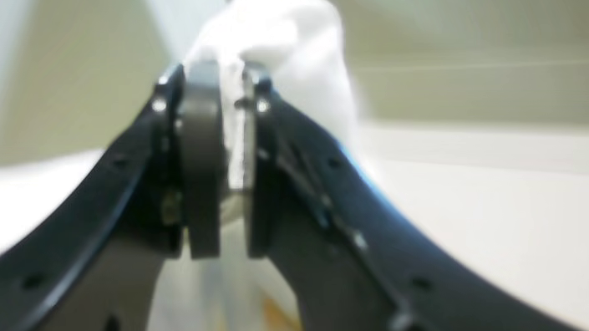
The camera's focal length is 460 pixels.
Checking: how far is pixel column 439, row 219 from pixel column 291, row 183? Answer in centimeters. Number only.
=> 45.8
If I'm looking through this camera, how far away is pixel column 306, row 239? Answer in centimeters. Number only.
=> 8.4
Can you tell me which is farther away, pixel column 446, row 235 or pixel column 291, row 183?
=> pixel column 446, row 235
Has pixel column 439, row 219 got more than 35 cm of space between it and the camera?
=> yes
Checking: how far is pixel column 110, row 277 from my camera right now? Answer in centimeters. Number only.
=> 7.0
